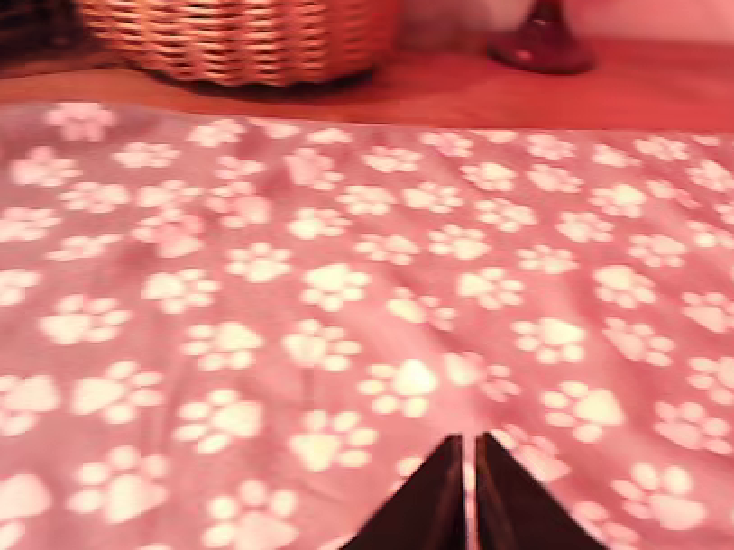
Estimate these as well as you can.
the depth at the surface at [482, 522], in centimetres? Digits only. -> 10.6
Compared to the surface at [385, 471], how much farther from the lens is the surface at [253, 330], in centimetres? Digits only. -> 5.4
Let me know whether the surface at [20, 431] is farther from the camera than 70 centimetres. Return a boolean. -> False
Estimate the camera's range to the surface at [477, 265]. (in centimetres) Digits only. -> 37.6
What depth would a depth sensor at the camera report for the surface at [718, 298], in centimetres? Digits only. -> 36.5
